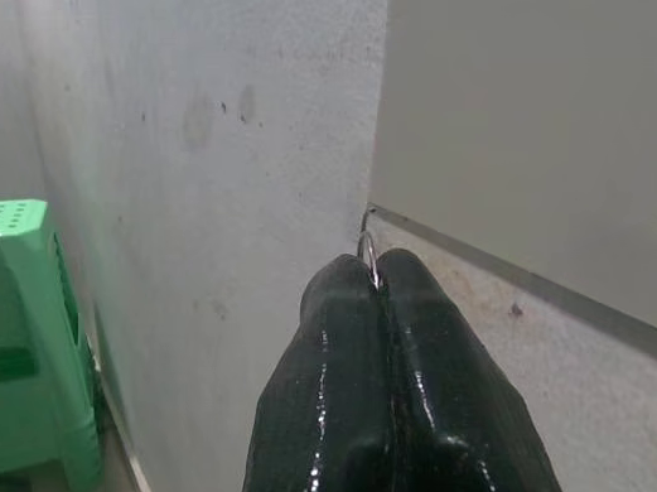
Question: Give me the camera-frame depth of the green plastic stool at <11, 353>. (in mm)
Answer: It's roughly 878 mm from the lens.

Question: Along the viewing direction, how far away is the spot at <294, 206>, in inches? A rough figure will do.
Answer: 13 in.

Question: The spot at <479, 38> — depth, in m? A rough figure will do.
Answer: The spot at <479, 38> sits about 0.19 m away.

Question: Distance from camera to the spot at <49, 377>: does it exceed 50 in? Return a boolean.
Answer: false

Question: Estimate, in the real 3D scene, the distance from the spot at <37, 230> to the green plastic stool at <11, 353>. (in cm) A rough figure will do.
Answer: That's roughly 22 cm.

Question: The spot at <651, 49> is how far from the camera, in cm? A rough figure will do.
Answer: 14 cm or so.

